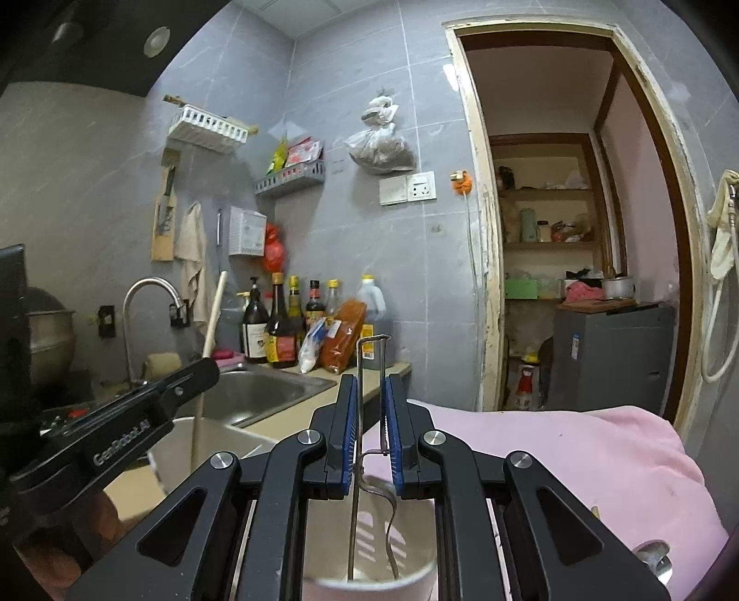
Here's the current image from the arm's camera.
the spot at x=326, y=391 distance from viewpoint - 23.0 in.
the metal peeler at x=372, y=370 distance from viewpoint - 29.1 in.
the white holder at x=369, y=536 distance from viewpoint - 7.6 in.
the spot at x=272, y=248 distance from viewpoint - 36.3 in.
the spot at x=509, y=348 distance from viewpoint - 69.8 in.
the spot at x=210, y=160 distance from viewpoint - 29.2 in.
